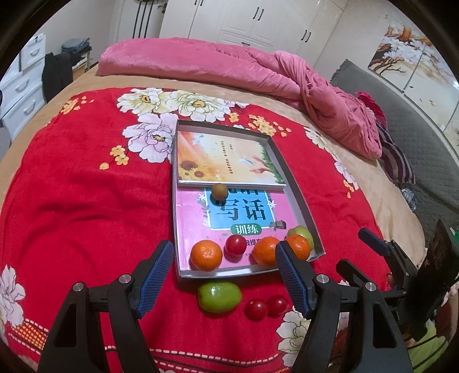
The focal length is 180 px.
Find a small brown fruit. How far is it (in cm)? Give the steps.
Location: (219, 191)
Edges: (219, 183), (219, 202)
Span in the image = 202 − 183 = 19 px
Actual span ≈ 2.8 cm
Distance from the camera = focal length × actual span ÷ span in the image = 180 × 2.8 ÷ 19 = 26.5 cm
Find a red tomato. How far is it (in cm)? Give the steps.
Location: (235, 244)
Edges: (225, 243), (246, 248)
Span in the image = √((246 − 225)² + (248 − 243)²) = 22 px
Actual span ≈ 2.8 cm
Distance from the camera = focal length × actual span ÷ span in the image = 180 × 2.8 ÷ 22 = 22.9 cm
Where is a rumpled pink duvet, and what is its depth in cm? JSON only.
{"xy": [258, 71], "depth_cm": 62.7}
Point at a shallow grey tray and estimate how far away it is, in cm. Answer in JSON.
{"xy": [294, 190], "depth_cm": 32.8}
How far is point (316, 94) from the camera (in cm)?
57.4
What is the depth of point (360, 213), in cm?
37.9
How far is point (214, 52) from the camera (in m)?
0.603
